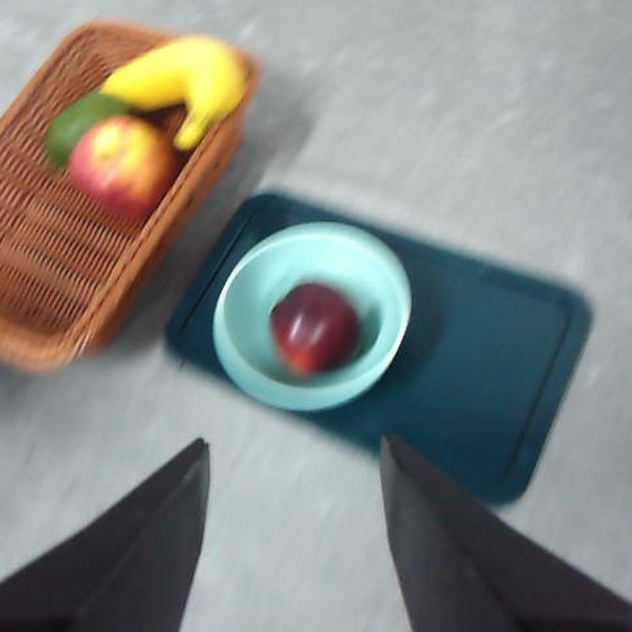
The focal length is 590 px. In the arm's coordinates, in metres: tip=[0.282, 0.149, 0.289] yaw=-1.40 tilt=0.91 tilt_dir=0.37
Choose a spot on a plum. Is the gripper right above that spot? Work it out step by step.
Plum: pixel (315, 328)
Where the gripper would land: (399, 582)
Offset right in the picture ≈ -0.035 m
Offset up in the picture ≈ 0.135 m
Picture right, in the arm's axes = (cos(yaw), sin(yaw)) = (cos(-1.40), sin(-1.40)) = (0.170, -0.985)
Picture up, in the arm's axes = (-sin(yaw), cos(yaw)) = (0.985, 0.170)
Move = offset right * picture right + offset up * picture up = -0.035 * (0.170, -0.985) + 0.135 * (0.985, 0.170) = (0.127, 0.057) m
Goal = tip + move = (0.282, 0.149) + (0.127, 0.057) = (0.409, 0.206) m
Distance to move = sqrt(0.127^2 + 0.057^2) = 0.139 m
Lined up (within 0.02 m)? 0.139 >= 0.02, so no
